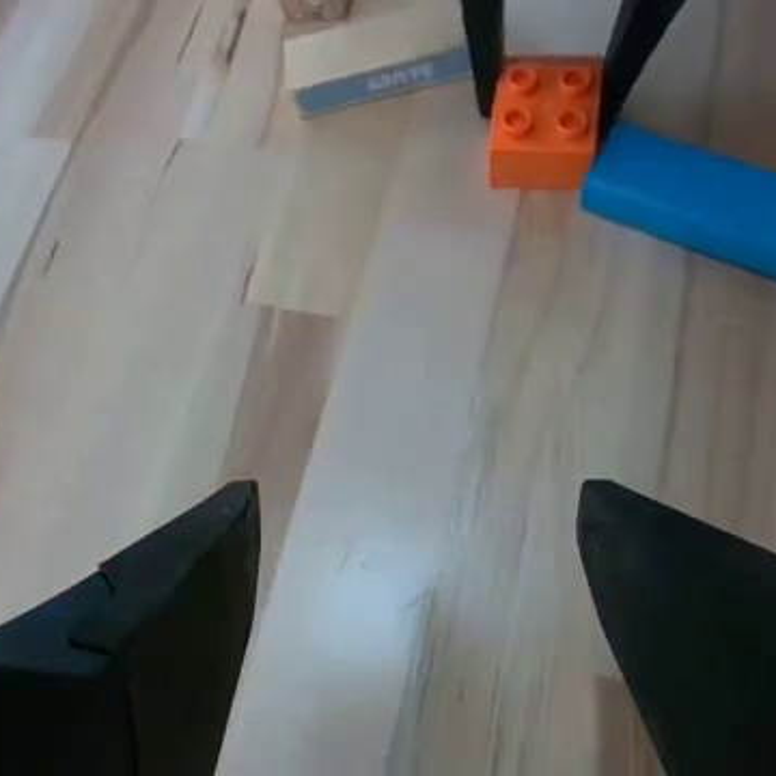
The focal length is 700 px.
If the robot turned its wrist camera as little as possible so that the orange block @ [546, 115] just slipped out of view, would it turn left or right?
Left.

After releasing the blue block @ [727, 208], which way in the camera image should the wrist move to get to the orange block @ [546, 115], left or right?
Left.

